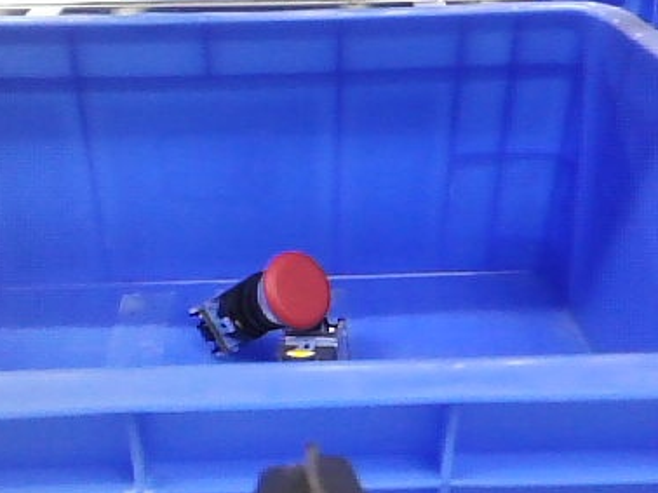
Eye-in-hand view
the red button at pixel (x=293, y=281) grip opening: 0.03m
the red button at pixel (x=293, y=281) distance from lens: 0.41m
